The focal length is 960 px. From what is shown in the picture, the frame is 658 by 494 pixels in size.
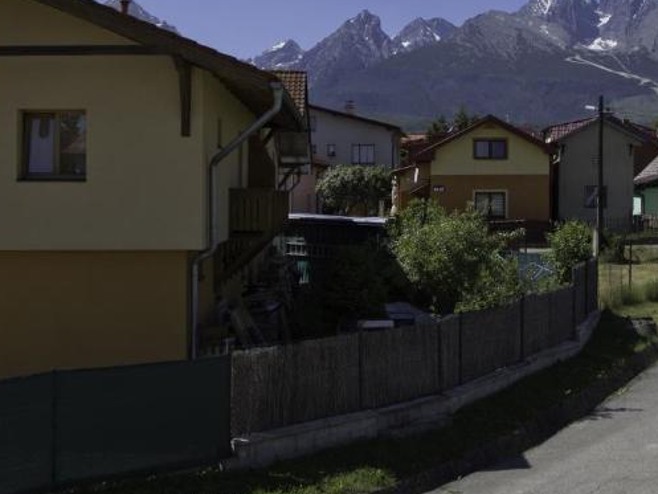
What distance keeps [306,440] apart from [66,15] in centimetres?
693

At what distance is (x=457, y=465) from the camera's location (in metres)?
13.1

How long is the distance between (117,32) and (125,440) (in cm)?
566

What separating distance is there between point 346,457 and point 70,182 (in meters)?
5.55

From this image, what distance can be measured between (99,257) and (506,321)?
23.4ft

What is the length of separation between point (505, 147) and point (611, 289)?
23219mm

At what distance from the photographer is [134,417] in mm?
11518

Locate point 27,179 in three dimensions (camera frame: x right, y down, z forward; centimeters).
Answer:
(-436, -99, 1415)

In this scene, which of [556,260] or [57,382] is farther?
[556,260]

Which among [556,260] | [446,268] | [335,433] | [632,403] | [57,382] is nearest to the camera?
[57,382]

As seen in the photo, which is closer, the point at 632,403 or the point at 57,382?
the point at 57,382

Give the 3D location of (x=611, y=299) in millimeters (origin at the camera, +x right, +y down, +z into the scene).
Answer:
(7498, 1411, 25110)

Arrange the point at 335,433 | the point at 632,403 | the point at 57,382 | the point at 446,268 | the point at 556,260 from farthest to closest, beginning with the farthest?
the point at 556,260 > the point at 446,268 > the point at 632,403 > the point at 335,433 > the point at 57,382

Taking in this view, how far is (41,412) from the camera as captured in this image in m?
10.9

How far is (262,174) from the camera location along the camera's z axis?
2097cm

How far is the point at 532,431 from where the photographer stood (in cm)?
1479

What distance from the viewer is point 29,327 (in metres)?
14.4

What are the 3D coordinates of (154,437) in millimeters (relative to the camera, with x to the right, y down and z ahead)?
(-2070, 2264, 11682)

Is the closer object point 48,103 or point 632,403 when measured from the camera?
point 48,103

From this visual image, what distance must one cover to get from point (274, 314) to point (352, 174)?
36.3m

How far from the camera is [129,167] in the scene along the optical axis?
548 inches

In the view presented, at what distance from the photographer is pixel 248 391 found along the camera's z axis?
12363 millimetres

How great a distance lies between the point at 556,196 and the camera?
168ft
